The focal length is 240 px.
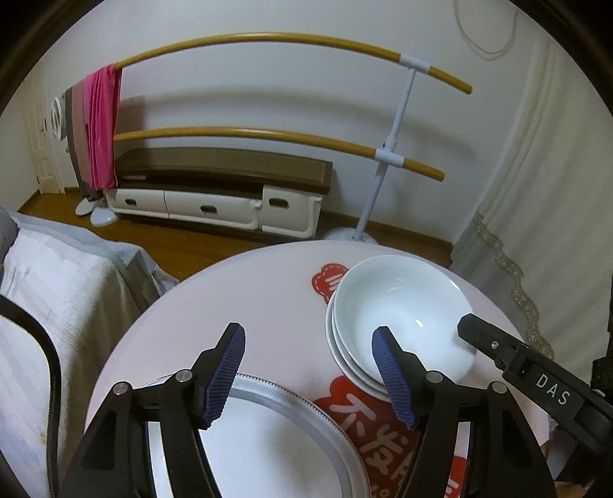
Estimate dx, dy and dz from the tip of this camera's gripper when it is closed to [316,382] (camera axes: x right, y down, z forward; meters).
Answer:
(0.008, 0.061, 0.059)

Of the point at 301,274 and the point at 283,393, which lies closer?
the point at 283,393

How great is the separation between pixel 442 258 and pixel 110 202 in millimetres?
2272

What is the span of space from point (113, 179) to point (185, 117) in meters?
0.624

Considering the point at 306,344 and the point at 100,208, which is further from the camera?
the point at 100,208

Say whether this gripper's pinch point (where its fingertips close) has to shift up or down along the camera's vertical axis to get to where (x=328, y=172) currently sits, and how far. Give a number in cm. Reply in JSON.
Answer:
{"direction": "up", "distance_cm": 48.9}

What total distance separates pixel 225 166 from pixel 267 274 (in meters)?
0.988

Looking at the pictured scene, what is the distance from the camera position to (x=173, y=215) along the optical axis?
1.265m

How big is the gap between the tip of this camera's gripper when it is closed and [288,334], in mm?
98

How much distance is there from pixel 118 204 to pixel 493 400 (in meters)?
1.890

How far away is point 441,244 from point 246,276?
1.445m

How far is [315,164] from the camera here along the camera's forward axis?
1139mm

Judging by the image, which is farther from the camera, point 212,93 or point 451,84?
point 212,93

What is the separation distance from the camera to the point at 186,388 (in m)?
0.071

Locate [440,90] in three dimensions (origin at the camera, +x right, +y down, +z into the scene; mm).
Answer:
(611, -814, 765)

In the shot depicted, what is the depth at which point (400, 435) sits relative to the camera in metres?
0.160

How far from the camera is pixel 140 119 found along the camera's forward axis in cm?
113.1

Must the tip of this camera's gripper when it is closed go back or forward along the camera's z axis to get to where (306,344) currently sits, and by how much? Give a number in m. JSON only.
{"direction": "forward", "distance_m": 0.085}

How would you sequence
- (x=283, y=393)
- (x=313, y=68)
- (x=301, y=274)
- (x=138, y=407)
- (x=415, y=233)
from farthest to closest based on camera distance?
(x=415, y=233)
(x=313, y=68)
(x=301, y=274)
(x=283, y=393)
(x=138, y=407)

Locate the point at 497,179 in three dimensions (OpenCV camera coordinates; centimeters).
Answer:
(103.9, -48.6, 96.5)

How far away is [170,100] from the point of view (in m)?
1.036

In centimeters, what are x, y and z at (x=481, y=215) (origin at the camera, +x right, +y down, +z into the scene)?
(101.8, -30.9, 113.5)

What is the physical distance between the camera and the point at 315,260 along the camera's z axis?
11.97 inches

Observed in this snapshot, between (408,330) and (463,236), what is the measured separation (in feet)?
4.476

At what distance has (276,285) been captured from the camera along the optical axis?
26.9 centimetres

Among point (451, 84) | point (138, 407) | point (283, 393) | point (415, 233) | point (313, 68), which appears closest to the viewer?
point (138, 407)

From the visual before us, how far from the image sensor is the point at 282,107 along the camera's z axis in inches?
40.11
